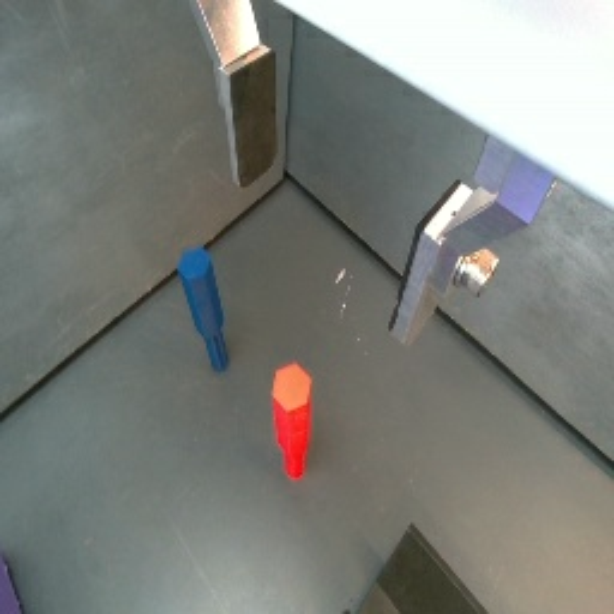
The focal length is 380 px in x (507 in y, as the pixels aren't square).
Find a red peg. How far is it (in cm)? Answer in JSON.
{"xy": [291, 384], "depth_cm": 21.2}
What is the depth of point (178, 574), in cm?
25.7
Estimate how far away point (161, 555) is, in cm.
26.3
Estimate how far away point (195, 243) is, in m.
0.383
